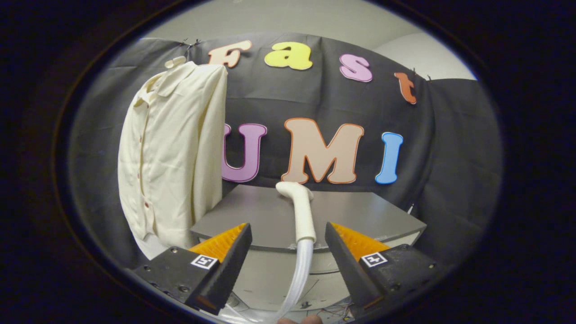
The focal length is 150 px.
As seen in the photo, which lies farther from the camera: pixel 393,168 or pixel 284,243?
pixel 393,168
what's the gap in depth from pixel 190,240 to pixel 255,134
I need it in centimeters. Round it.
about 34 centimeters
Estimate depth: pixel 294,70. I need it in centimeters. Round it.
about 52 centimeters
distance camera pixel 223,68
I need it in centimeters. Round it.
about 24 centimeters
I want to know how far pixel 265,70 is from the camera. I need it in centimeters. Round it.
about 52 centimeters
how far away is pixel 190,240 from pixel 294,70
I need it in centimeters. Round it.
about 79 centimeters
